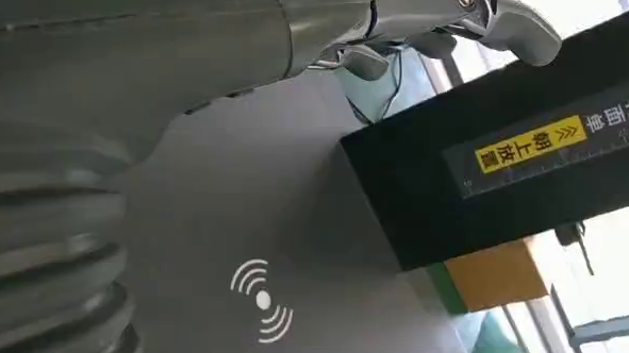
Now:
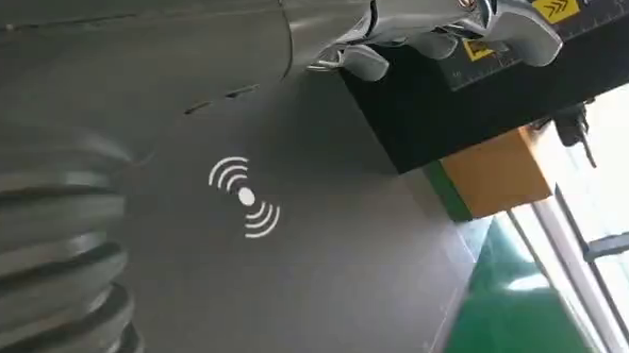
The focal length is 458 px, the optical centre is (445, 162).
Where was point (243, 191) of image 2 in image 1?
[260, 295]
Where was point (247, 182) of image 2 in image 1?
[265, 285]
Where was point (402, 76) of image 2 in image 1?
[416, 179]
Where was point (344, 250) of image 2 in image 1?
[348, 352]
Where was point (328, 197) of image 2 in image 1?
[336, 296]
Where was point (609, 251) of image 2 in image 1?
[594, 337]
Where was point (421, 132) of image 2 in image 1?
[429, 233]
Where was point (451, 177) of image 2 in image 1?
[452, 275]
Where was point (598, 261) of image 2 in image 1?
[583, 346]
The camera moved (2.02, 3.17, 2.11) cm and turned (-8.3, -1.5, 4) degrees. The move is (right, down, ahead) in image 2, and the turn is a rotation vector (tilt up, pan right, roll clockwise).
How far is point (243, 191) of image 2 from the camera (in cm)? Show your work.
Match in image 1: (260, 295)
Lens distortion: small
With the camera's turn undone = (260, 295) rotated by (8.3, 1.5, -4) degrees = (287, 236)
Disparity in y = 236 - 191 = 45 px
Pixels from centre = 236 - 162 = 74 px
Depth = (focal length · move down - pixels from centre · move ahead) / disparity = (458 · 3.17 - 74 · 2.11) / 45 = (1451.86 - 156.14) / 45 = 1295.72 / 45 = 28.8 cm
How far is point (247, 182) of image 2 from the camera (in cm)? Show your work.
Match in image 1: (265, 285)
Lens distortion: small
With the camera's turn undone = (265, 285) rotated by (8.3, 1.5, -4) degrees = (290, 227)
Disparity in y = 227 - 182 = 45 px
Pixels from centre = 227 - 162 = 65 px
Depth = (focal length · move down - pixels from centre · move ahead) / disparity = (458 · 3.17 - 65 · 2.11) / 45 = (1451.86 - 137.15) / 45 = 1314.71 / 45 = 29.2 cm
